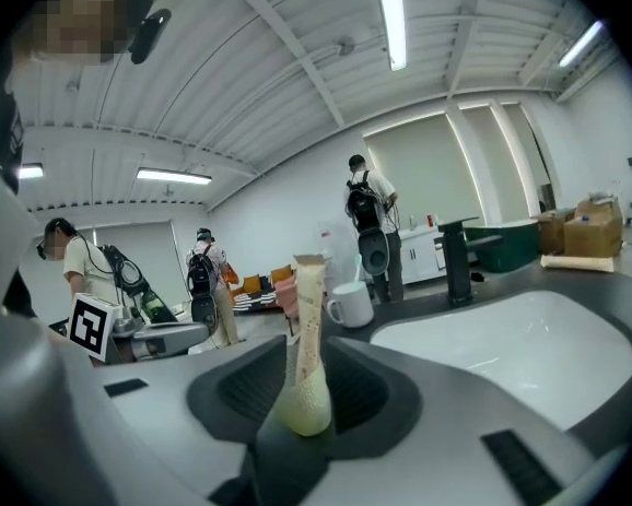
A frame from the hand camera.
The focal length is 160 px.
Input: How far away from the viewer does the cup at [352, 303] sit?
Output: 36cm
Input: Does the camera see point [280, 183] at a greater distance than point [265, 113]? Reply YES or NO.
Output: YES
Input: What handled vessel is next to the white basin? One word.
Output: Mug
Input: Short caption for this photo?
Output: Gripper at a washbasin counter
Input: Measure the straight-line distance from the cup at [352, 303] to point [287, 261].
Output: 309cm
Input: Say which is more distant from the camera: point [271, 176] or point [325, 130].
Output: point [271, 176]
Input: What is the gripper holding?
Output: A beige, tube-like item
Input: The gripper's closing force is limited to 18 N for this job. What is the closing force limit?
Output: The closing force limit is 18 N.
